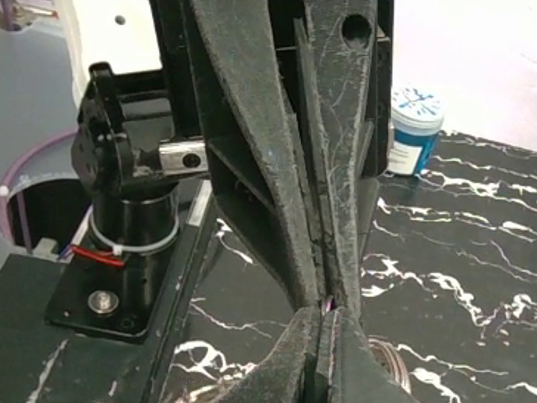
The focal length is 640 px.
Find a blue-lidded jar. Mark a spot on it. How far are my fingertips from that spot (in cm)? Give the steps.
Where the fingertips would meet: pixel (322, 321), depth ≈ 14.9 cm
Blue-lidded jar: pixel (413, 102), depth ≈ 63.3 cm
Forward = object depth - fingertip depth = 63.3 - 14.9 = 48.4 cm
Right of the fingertips ≈ 6.4 cm
Down from the fingertips ≈ -15.9 cm
Total distance = √(forward² + right² + down²) = √(48.4² + 6.4² + (-15.9)²) = 51.3 cm
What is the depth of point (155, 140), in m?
0.40
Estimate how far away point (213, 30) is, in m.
0.16
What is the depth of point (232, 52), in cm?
15.9
